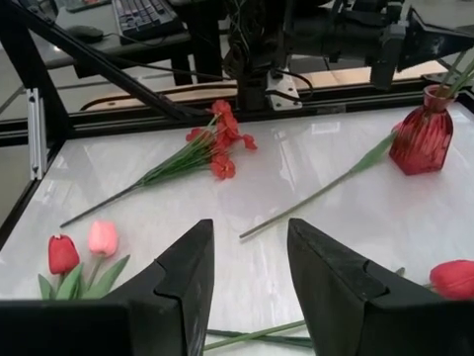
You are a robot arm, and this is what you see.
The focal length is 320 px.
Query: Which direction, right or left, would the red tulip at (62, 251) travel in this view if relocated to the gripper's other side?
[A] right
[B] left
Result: [A]
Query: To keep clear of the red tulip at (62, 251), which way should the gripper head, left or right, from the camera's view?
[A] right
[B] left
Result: [A]
